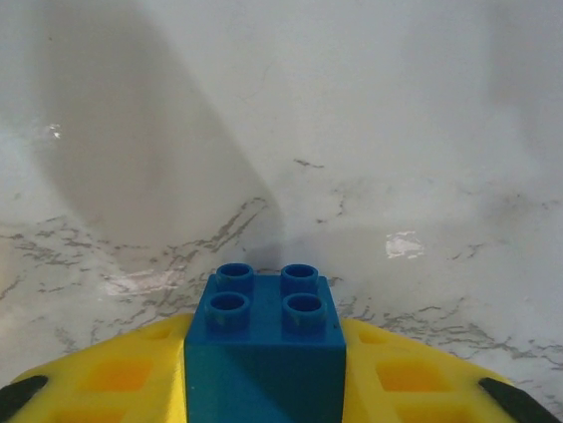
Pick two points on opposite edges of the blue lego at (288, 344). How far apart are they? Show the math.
True size ≈ 3.1 cm
Opposite edges: (184, 344), (345, 344)
Size in pixels = 345 - 184 = 161 px
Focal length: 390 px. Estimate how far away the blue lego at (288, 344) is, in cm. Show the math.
Distance from the camera = focal length · true size / size in pixels = 390 · 3.1 / 161 = 7.5 cm
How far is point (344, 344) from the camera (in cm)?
7.4
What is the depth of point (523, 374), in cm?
11.0
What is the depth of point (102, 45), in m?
0.10
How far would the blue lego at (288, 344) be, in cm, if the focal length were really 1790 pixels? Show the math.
Distance from the camera = focal length · true size / size in pixels = 1790 · 3.1 / 161 = 34.5 cm
